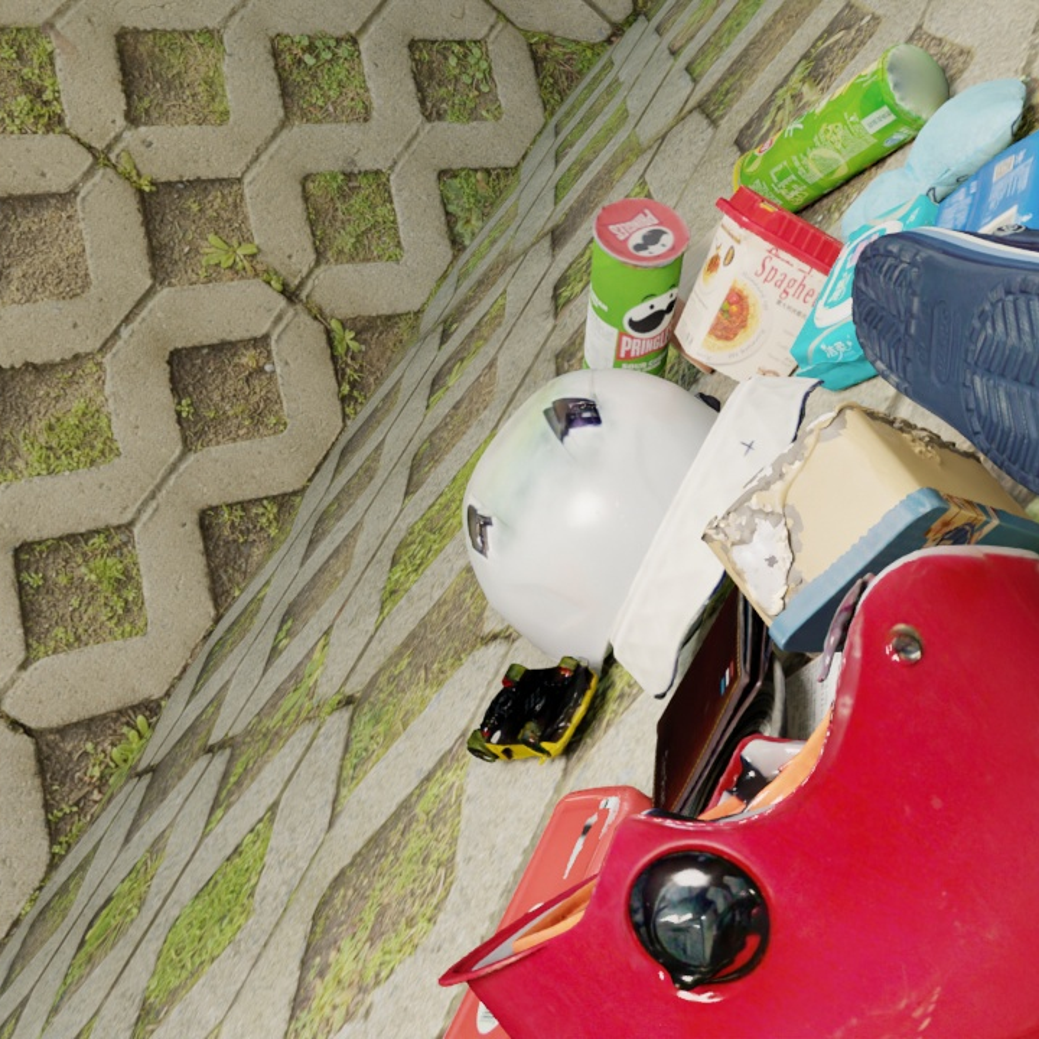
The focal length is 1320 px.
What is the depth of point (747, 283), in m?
0.933
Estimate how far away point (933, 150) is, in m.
0.922
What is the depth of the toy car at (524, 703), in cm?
91.7
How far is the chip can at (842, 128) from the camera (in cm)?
113.2
